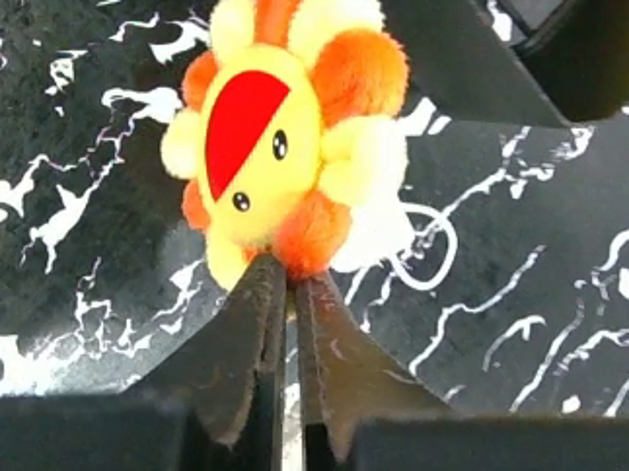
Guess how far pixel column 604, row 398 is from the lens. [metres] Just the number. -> 0.282
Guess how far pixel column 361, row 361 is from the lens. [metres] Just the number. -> 0.095
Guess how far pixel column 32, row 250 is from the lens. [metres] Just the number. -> 0.193
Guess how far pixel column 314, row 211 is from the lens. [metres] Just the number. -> 0.133
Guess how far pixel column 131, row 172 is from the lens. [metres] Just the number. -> 0.199
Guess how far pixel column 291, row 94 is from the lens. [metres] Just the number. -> 0.134
